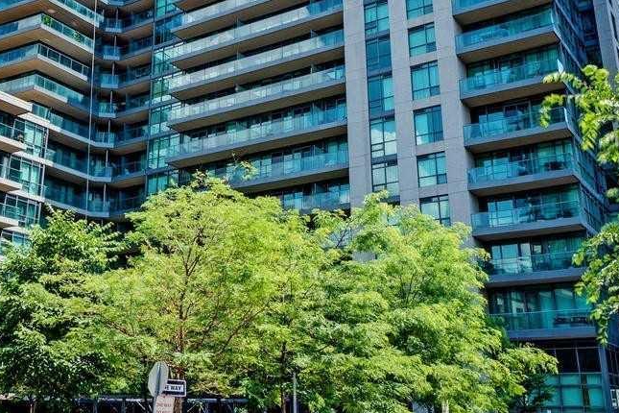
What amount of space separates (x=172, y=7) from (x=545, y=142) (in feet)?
111

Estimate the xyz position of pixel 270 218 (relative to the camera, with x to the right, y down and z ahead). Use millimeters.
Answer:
(-1151, 313, 21496)

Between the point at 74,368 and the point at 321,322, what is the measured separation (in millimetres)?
8281

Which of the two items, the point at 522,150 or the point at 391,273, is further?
the point at 522,150

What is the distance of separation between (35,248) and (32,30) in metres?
36.0

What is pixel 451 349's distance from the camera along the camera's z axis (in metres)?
24.3

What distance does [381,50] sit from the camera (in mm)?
48364

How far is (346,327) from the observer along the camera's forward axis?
65.2ft

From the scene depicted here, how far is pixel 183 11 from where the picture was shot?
5984 centimetres

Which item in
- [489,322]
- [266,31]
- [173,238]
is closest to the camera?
[173,238]

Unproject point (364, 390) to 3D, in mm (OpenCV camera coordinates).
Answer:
(1338, 4690, 20341)

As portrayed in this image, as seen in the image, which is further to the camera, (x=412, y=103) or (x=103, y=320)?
(x=412, y=103)

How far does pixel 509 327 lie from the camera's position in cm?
4243

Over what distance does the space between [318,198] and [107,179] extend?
66.9ft

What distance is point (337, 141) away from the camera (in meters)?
50.1

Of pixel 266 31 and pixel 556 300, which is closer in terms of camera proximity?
pixel 556 300

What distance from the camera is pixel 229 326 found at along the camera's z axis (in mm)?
18240

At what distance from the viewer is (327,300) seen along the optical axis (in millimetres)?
20649

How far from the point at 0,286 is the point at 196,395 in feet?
25.0

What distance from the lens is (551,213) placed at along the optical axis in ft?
139

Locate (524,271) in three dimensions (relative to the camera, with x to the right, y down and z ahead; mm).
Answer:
(11301, 3337, 42418)

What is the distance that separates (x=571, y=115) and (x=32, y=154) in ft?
120

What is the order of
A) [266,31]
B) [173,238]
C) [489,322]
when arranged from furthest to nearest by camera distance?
[266,31] → [489,322] → [173,238]
